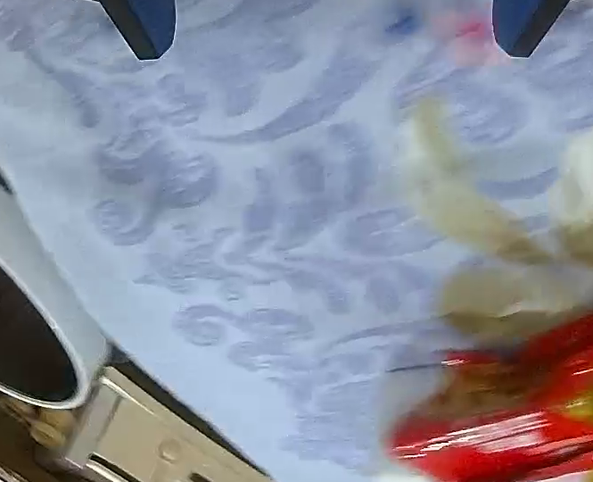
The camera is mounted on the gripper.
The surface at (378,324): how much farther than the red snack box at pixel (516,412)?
about 2.3 inches
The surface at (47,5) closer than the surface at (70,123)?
yes
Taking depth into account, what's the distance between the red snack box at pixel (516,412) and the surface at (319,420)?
about 5.5 inches
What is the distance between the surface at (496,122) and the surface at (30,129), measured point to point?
about 6.5 inches
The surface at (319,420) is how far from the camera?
about 10.5 inches
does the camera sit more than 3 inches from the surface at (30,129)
yes
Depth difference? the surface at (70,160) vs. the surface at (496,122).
about 2.2 inches
